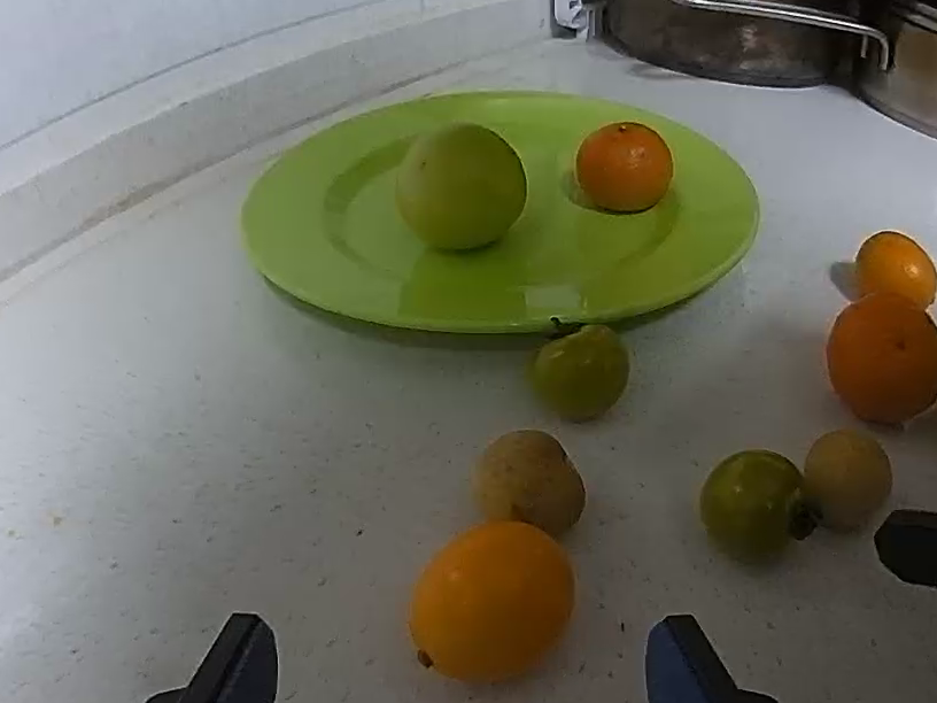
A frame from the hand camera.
With fingers that open to 2.7cm, is the green apple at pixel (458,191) too wide for the gripper to close around it? Write 1 for yes and 0 for no.
1
With the gripper camera fixed, should the lime-green plastic plate at pixel (325,232) be shifted right or left to centre it horizontally?
Right
To be centred horizontally in the shot, must the big round orange at pixel (885,356) move to the right or to the left?
Left
On screen, relative to the lime-green plastic plate at pixel (325,232), is the big round orange at pixel (885,356) up or down?
Down
If the robot picked up the lime-green plastic plate at pixel (325,232) and carried it to the big round orange at pixel (885,356), would that object end up farther from the camera or closer to it than where it started?
Closer
